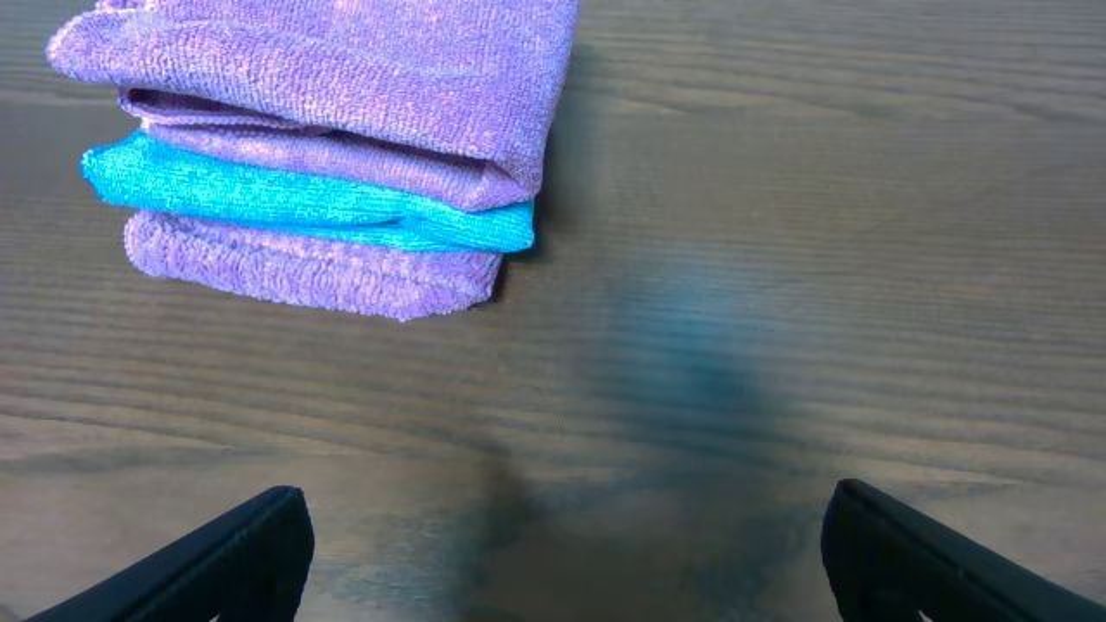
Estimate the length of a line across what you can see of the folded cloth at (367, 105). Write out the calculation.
Physical span ≈ 14.1 cm
Edge pixels: (123, 105), (553, 105)
Span in the image = 553 − 123 = 430 px
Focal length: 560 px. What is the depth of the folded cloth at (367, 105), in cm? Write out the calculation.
Depth = focal length × physical span / span in the image = 560 × 14.1 / 430 = 18.4 cm
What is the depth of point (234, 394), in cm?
21.0
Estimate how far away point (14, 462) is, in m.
0.199
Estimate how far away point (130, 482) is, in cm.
19.3
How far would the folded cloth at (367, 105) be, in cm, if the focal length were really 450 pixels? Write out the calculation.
Depth = focal length × physical span / span in the image = 450 × 14.1 / 430 = 14.8 cm
